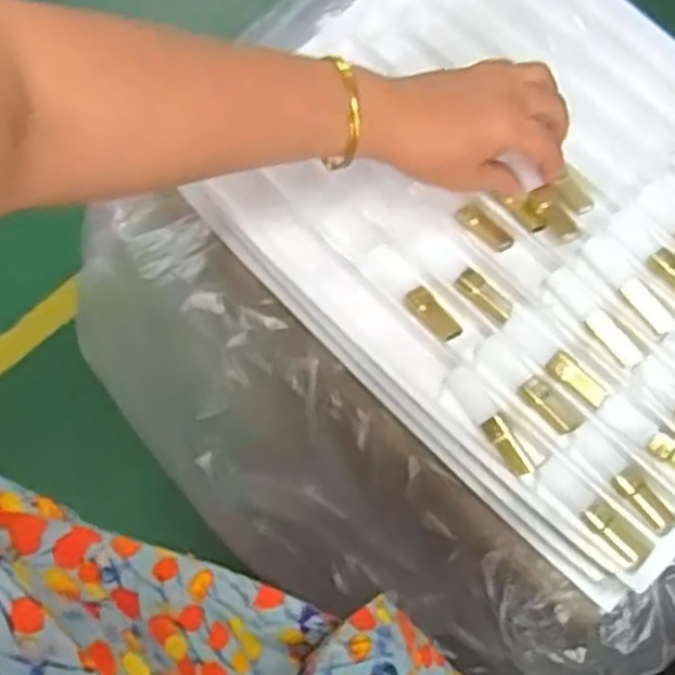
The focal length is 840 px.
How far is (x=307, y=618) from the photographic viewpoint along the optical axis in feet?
1.286

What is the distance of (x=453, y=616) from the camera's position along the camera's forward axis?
20.86 inches

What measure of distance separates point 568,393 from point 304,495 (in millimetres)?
202

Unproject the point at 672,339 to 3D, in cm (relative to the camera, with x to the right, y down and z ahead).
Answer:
(20.5, 0.1, 50.0)

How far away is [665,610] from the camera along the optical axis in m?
0.500

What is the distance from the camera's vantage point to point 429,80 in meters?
0.483

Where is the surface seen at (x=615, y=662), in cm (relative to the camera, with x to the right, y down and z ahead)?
(16.9, 19.7, 49.4)

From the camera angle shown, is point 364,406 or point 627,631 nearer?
point 627,631

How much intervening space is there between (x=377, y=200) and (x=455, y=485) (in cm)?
19.2

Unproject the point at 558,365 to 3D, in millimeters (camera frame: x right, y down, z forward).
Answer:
(134, 17, 500)

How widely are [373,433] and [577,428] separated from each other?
0.148 m

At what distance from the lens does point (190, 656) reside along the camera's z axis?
0.345m

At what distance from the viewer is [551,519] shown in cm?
48.0

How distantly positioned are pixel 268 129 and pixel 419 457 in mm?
243

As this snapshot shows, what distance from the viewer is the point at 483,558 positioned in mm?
529

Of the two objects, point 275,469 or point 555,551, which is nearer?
point 555,551

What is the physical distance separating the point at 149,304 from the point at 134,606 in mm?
334

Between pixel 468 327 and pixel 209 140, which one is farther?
pixel 468 327

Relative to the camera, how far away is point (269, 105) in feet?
1.305

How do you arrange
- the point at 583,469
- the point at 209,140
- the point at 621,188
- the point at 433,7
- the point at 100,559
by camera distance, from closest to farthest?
the point at 100,559 < the point at 209,140 < the point at 583,469 < the point at 621,188 < the point at 433,7

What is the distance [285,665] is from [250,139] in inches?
9.66

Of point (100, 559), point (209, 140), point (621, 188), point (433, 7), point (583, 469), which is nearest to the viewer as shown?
point (100, 559)

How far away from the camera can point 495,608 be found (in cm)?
50.7
